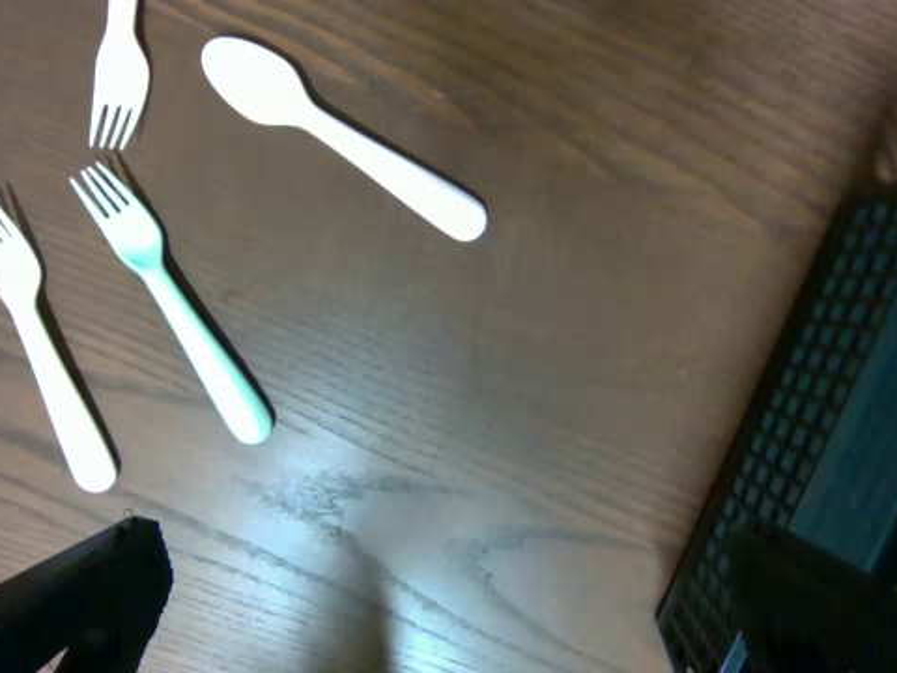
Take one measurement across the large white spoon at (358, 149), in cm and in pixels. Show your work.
Actual span ≈ 16.5 cm
Edge pixels: (204, 47), (481, 232)
Span in pixels = sqrt((481 - 204)^2 + (232 - 47)^2) = 333 px
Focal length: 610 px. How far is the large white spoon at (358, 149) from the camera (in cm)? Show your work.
Distance from the camera = focal length * actual span / span in pixels = 610 * 16.5 / 333 = 30.2 cm
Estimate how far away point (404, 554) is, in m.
0.337
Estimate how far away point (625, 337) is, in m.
0.323
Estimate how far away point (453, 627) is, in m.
0.343
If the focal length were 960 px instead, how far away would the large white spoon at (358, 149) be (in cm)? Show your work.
Distance from the camera = focal length * actual span / span in pixels = 960 * 16.5 / 333 = 47.6 cm
